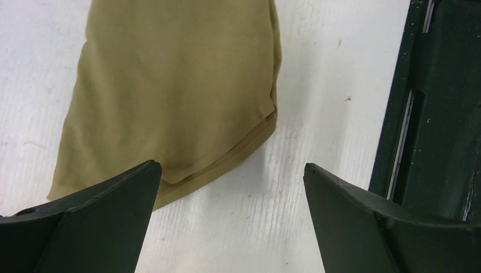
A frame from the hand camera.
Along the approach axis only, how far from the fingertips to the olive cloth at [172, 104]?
6.9 centimetres
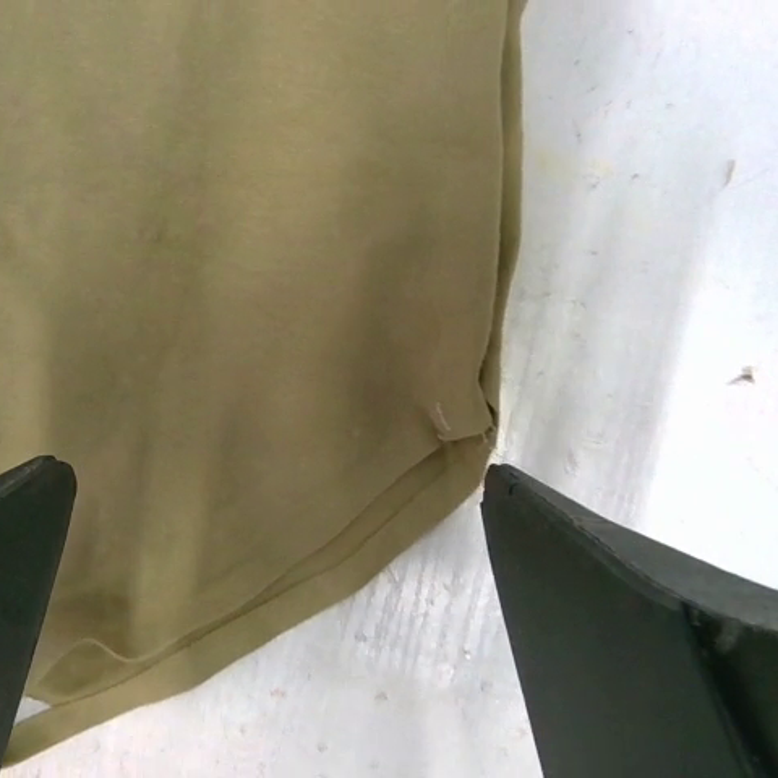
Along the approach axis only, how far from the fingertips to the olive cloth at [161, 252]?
4.9 centimetres
